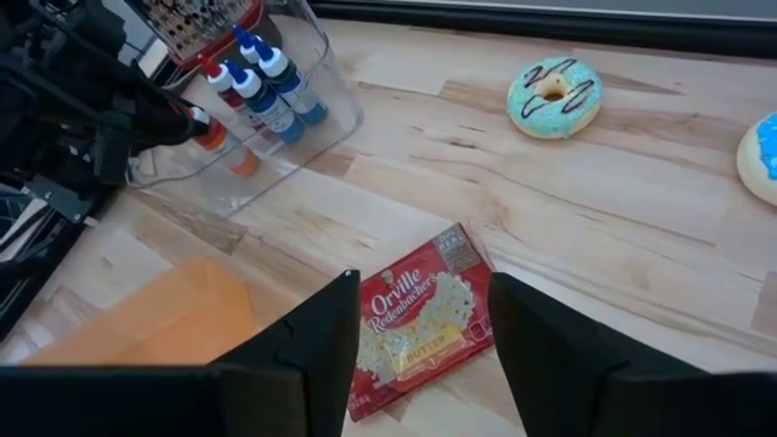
Project the fingertip-to-popcorn packet at 418,318 vector onto the approach axis: how long is it, in cm? No need to be exact.
19
